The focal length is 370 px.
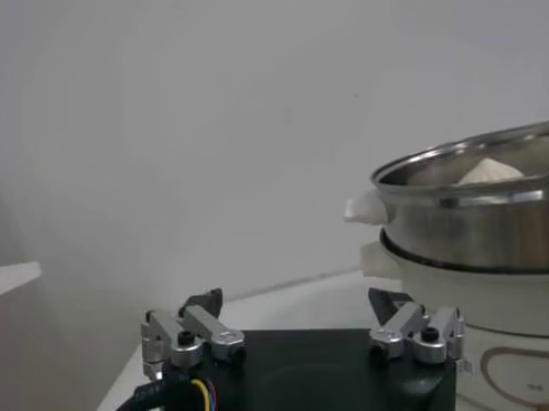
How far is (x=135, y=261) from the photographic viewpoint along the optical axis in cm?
74.7

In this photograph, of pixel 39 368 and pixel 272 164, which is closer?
pixel 272 164

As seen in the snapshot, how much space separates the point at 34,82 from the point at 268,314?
2.003 feet

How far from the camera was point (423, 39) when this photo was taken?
645 mm

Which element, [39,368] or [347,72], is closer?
[347,72]

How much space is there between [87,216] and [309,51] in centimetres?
53.1

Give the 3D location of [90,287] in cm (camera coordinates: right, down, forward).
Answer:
(-38.4, 17.1, 76.2)

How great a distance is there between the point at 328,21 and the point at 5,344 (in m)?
0.938

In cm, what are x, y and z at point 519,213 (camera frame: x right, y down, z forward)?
(17.1, 0.6, 25.4)

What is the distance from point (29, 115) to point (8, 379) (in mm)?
581

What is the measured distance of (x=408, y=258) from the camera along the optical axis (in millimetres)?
337

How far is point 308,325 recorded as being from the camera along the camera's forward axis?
571 mm

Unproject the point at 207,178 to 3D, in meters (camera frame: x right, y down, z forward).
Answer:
(-0.129, -0.052, 0.709)

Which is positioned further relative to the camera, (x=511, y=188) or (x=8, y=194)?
(x=8, y=194)

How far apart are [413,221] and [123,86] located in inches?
23.15

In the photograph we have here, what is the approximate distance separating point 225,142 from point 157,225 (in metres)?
0.214

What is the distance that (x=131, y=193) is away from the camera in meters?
0.720

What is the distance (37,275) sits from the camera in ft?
1.618

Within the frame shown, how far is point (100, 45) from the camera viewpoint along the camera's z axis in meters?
0.669

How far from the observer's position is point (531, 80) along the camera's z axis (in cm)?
65.2

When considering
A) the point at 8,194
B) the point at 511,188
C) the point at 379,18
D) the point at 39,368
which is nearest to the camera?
the point at 511,188

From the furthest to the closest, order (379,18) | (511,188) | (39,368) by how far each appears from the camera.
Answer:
1. (39,368)
2. (379,18)
3. (511,188)

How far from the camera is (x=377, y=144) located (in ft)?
2.244
